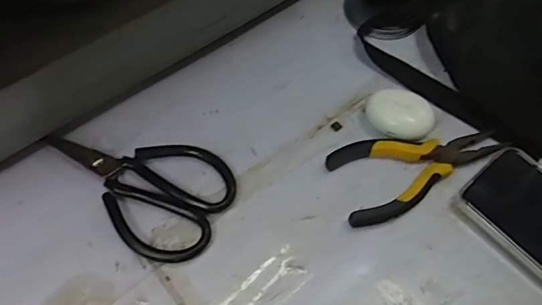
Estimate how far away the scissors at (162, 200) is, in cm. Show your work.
Edges: (50, 145), (219, 157)
Actual span across the view ≈ 14.0 cm
Apparent span = √((219 − 50)² + (157 − 145)²) = 169 px
Focal length ≈ 490 px
Depth = focal length × actual span ÷ apparent span = 490 × 14.0 ÷ 169 = 40.6 cm
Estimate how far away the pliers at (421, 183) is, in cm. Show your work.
Edges: (350, 214), (494, 152)
Actual span across the view ≈ 13.3 cm
Apparent span = √((494 − 350)² + (214 − 152)²) = 157 px
Depth = focal length × actual span ÷ apparent span = 490 × 13.3 ÷ 157 = 41.5 cm
